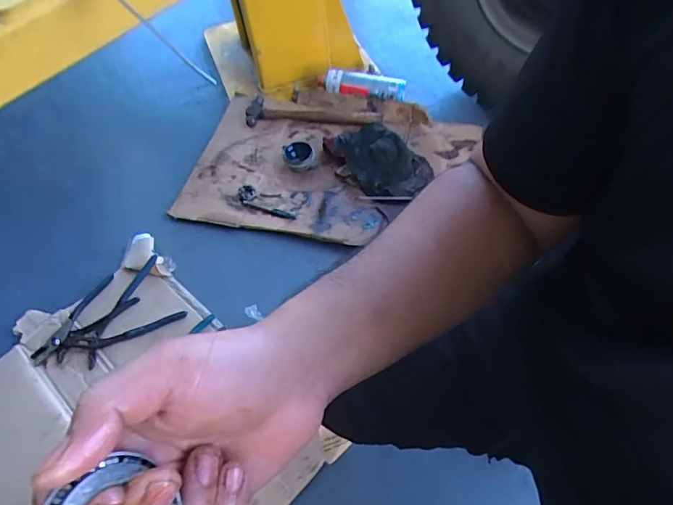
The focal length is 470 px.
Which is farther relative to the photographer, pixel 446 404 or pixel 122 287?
pixel 122 287

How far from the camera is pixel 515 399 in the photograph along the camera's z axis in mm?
447

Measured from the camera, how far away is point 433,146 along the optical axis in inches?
44.92

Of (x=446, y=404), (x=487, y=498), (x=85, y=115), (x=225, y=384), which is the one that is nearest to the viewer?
(x=225, y=384)

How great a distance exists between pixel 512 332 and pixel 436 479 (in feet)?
1.090

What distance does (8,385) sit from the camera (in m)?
0.851

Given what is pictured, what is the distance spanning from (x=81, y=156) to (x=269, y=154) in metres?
0.593

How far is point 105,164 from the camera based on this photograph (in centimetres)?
135.3

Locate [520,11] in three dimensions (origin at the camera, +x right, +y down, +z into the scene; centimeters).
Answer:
(40.1, -52.4, 101.4)

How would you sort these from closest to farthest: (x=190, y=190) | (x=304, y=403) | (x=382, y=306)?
(x=304, y=403) → (x=382, y=306) → (x=190, y=190)

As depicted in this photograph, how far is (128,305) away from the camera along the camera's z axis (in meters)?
0.925

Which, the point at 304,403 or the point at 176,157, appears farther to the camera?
the point at 176,157

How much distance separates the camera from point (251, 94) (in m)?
1.271

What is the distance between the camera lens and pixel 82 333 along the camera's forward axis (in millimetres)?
904

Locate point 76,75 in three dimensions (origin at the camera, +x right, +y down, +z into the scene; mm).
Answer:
(-671, -457, 1220)

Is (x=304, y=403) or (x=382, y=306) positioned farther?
(x=382, y=306)

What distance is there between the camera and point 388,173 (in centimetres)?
106.3

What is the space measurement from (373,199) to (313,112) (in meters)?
0.330

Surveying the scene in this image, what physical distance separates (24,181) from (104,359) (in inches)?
28.78

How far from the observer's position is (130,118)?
1.302 m

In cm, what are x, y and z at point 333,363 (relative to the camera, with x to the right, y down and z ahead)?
(-0.1, 5.8, 24.6)

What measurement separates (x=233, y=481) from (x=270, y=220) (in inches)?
32.23

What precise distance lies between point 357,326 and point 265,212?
80.5cm
